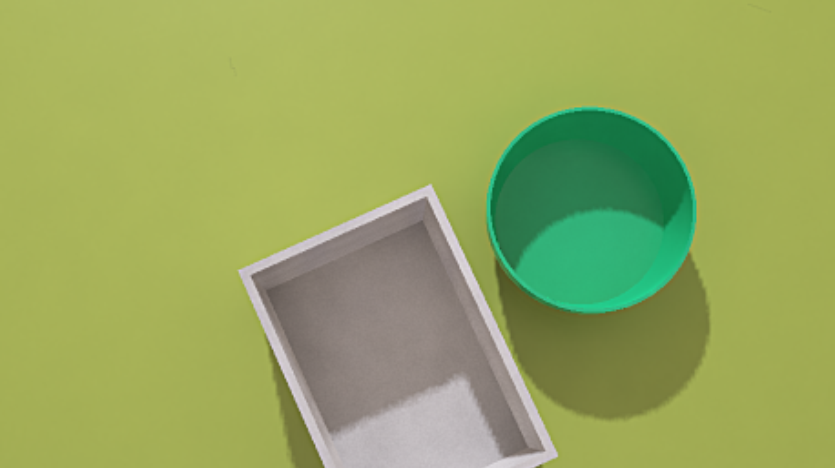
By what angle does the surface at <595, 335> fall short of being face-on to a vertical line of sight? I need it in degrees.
0 degrees
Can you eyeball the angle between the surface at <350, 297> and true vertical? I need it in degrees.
90 degrees
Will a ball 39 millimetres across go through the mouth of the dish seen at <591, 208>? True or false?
true
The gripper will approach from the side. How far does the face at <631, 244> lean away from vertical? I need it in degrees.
90 degrees
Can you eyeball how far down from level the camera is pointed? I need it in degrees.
80 degrees
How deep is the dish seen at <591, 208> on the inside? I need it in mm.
25 millimetres
